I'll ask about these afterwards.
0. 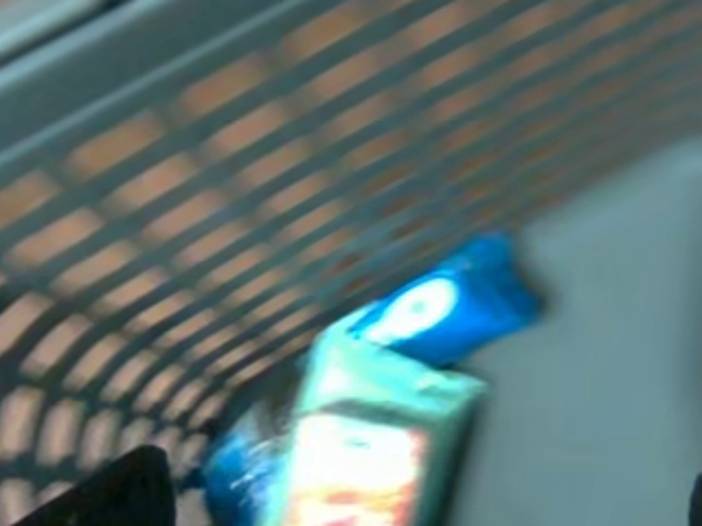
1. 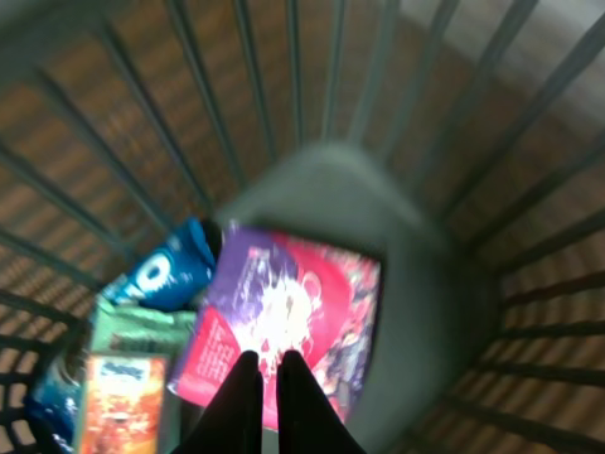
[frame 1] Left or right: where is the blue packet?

left

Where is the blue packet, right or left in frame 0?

right

